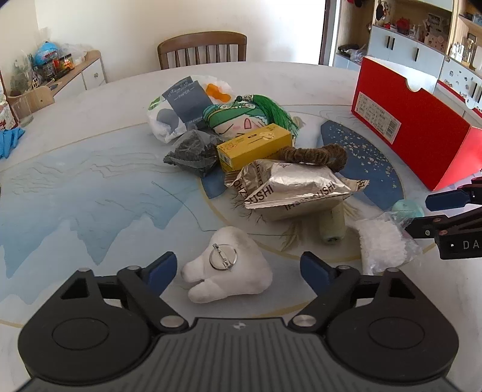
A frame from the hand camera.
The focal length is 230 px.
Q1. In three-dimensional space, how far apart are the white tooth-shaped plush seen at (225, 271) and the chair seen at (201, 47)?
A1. Approx. 120.5 centimetres

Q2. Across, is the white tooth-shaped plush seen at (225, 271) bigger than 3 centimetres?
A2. Yes

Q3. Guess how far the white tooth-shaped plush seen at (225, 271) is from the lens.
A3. Approx. 14.0 centimetres

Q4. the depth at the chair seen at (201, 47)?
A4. Approx. 97.4 centimetres

